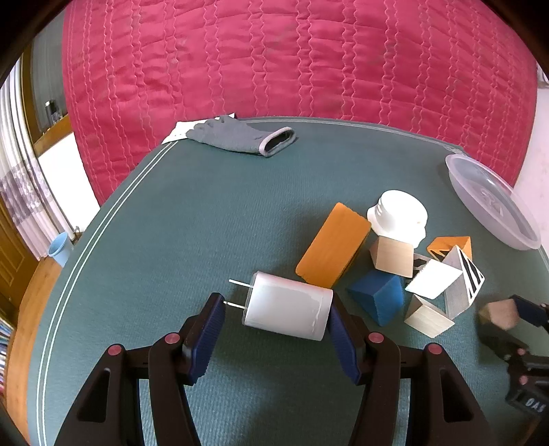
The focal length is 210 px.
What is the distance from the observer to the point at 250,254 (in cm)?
16.3

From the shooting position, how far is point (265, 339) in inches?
4.66

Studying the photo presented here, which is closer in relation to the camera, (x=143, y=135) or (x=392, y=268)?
(x=392, y=268)

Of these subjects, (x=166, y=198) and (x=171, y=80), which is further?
(x=171, y=80)

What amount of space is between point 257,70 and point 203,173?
297mm

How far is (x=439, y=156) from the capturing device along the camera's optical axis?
314mm

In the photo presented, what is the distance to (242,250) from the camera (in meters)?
0.166

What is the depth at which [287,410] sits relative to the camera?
8.8cm

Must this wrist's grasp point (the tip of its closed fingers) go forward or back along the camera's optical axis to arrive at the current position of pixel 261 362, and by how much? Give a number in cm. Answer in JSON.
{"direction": "back", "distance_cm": 2.2}

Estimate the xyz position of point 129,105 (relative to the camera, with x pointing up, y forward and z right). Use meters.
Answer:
(0.349, 0.363, -0.377)

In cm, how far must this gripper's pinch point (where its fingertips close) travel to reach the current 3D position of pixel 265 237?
5.8

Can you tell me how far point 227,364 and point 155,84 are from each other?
56.5cm

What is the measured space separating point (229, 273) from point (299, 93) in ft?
1.393

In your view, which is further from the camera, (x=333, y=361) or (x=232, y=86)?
(x=232, y=86)

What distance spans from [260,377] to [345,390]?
0.050 metres

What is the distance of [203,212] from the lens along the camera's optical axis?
0.652ft

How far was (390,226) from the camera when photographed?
0.165m

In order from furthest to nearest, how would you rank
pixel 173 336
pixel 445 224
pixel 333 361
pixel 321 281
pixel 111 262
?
pixel 445 224, pixel 111 262, pixel 321 281, pixel 333 361, pixel 173 336

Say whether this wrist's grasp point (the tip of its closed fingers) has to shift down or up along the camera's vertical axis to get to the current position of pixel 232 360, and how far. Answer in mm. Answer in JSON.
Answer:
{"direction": "down", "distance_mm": 36}

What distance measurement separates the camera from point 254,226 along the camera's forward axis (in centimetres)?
18.3

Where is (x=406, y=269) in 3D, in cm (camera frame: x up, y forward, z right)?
(-2.0, 12.3, 8.9)

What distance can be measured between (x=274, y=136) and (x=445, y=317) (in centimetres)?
27.0

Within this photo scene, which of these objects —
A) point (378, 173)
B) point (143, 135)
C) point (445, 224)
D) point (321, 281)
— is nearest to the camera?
point (321, 281)

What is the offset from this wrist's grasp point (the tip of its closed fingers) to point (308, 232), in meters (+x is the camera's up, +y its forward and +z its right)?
(0.042, 0.047, 0.028)

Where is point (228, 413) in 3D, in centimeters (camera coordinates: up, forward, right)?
(-9.6, 8.6, -2.6)

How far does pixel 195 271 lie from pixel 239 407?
103 mm

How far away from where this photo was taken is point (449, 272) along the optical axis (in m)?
0.101
